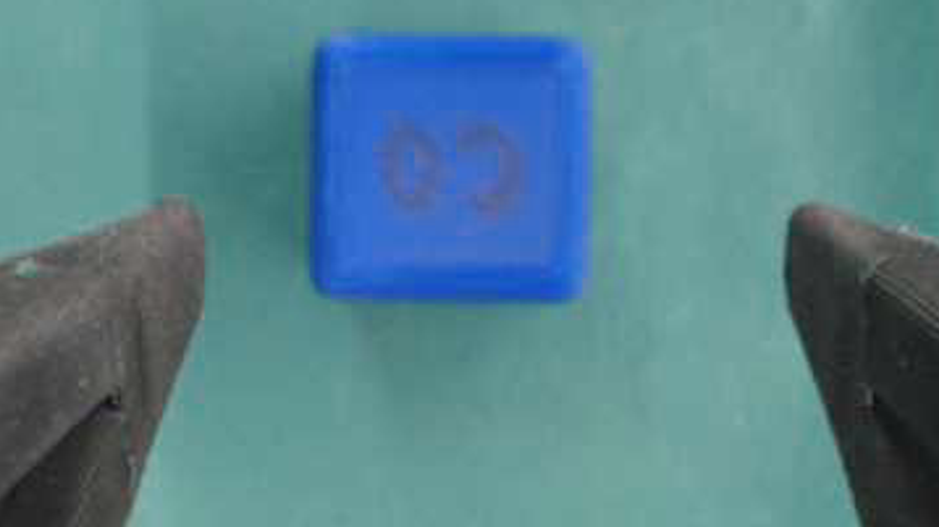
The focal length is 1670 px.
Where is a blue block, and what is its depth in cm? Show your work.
Pixel: (449, 163)
Edge pixels: (310, 167), (588, 167)
Size in the image = 588 - 310 = 278 px
Physical size ≈ 4.0 cm
Distance from the camera = focal length * physical size / size in the image = 1670 * 4.0 / 278 = 24.0 cm
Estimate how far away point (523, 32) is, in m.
0.282
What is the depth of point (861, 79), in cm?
28.3
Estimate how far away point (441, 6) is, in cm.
28.2
